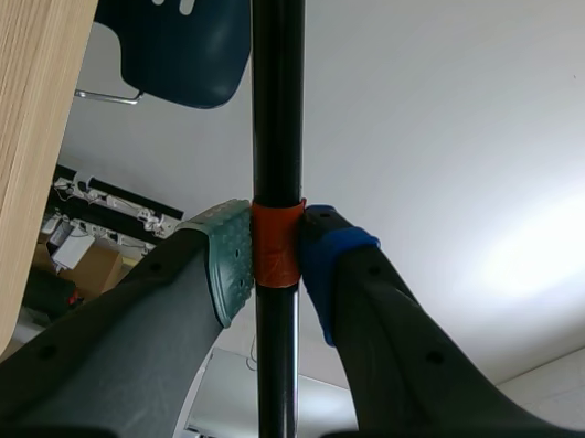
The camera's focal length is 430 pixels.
[request] Looking at this photo, what's the depth of the point at (338,108)? Measure in mm. Roughly is fine.
[reply] Its depth is about 1197 mm.
[request] For the point at (493,198) and the point at (449,113), how much farther from the camera is the first? Measure in mm. Roughly is fine.
[reply] I'd say 181 mm.
[request] I need to know which is nearer the camera, the point at (523,269) or the point at (542,367).
[reply] The point at (523,269), by the look of it.
[request] am i right that the point at (224,85) is further from camera than the point at (44,7)
Write 1 for yes and 0 for no.
[reply] 1
